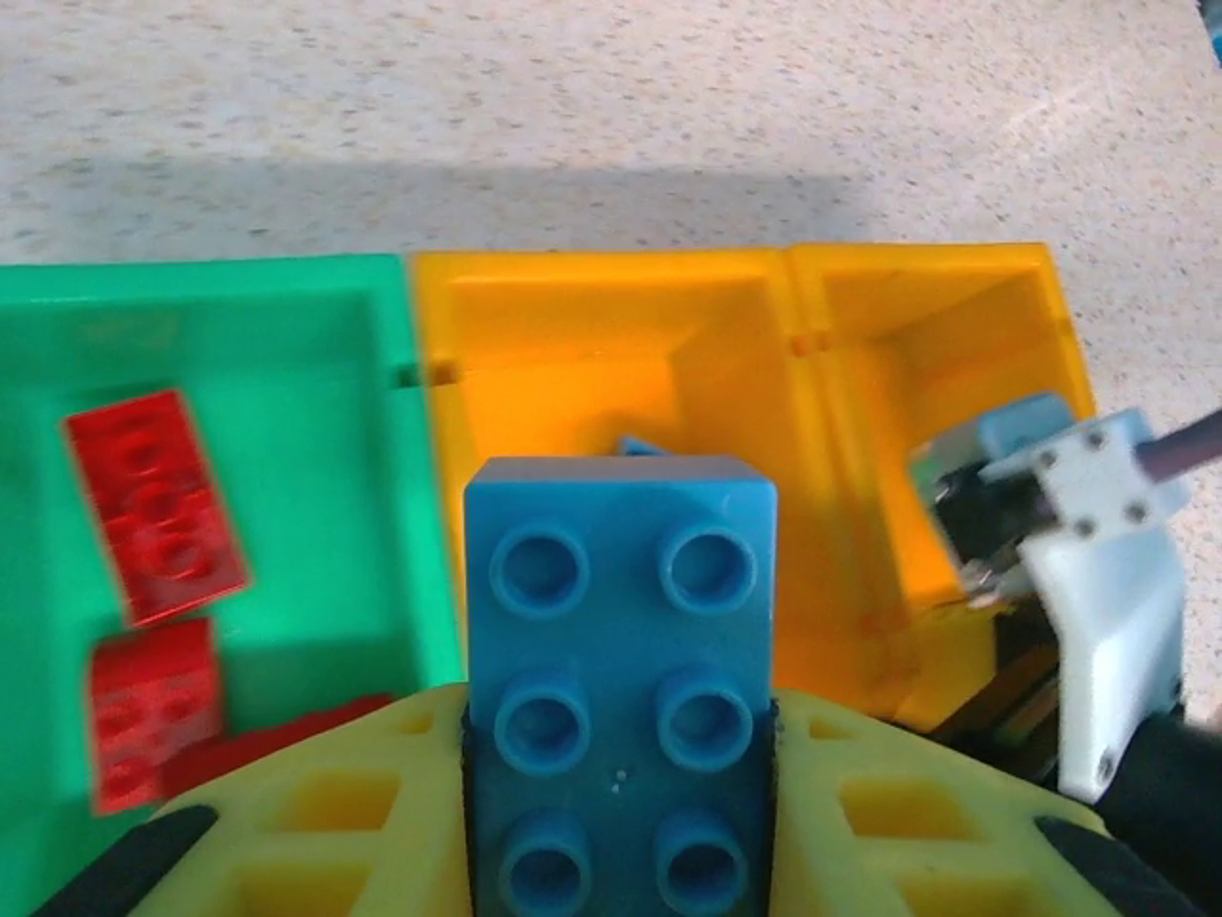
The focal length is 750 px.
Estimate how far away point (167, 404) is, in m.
0.222
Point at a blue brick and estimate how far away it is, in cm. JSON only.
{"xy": [623, 705], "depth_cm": 7.6}
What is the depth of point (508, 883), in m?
0.074
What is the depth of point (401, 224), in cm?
28.4
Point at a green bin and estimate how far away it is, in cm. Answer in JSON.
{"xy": [210, 325], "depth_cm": 19.7}
